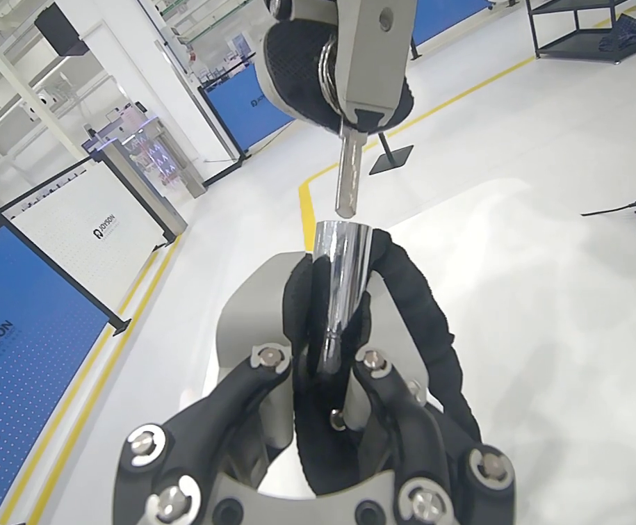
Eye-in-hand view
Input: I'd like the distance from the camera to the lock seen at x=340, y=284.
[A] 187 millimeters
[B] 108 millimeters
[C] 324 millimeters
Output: [B]
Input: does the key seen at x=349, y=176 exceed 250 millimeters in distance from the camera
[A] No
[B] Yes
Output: [A]
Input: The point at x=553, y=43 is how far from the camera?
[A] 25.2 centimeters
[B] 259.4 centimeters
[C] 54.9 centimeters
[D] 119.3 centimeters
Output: [B]
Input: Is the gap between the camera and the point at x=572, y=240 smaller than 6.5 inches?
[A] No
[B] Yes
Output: [A]
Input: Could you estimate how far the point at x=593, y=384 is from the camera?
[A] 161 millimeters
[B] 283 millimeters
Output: [B]
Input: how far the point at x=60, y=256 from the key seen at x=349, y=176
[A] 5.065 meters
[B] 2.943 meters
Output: [B]
